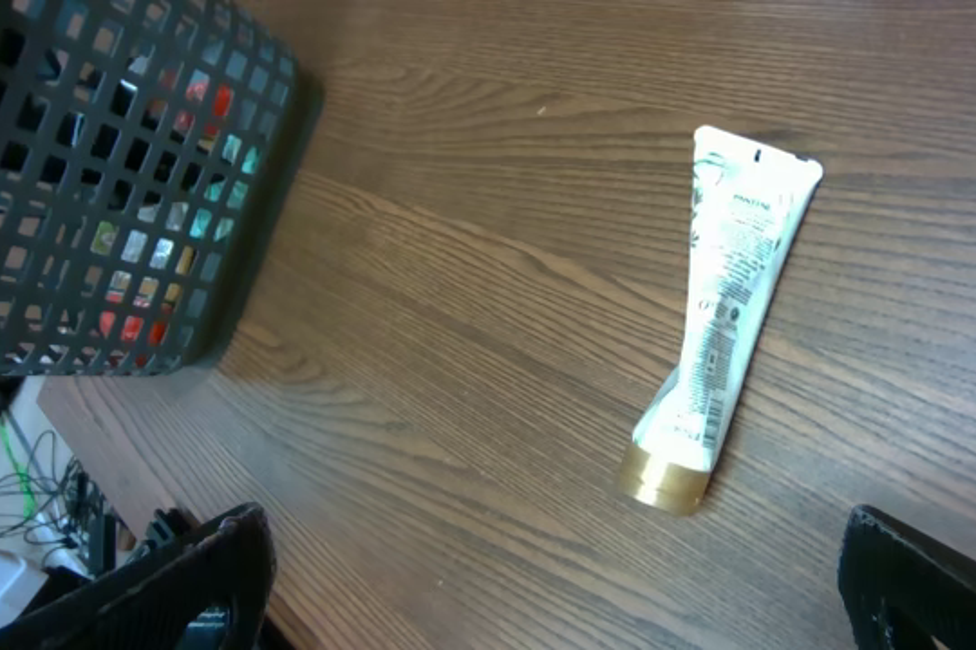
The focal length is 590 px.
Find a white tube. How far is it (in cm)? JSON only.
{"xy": [758, 183], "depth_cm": 31.5}
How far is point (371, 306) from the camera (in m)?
0.505
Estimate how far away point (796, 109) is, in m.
0.355
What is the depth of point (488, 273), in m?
0.447
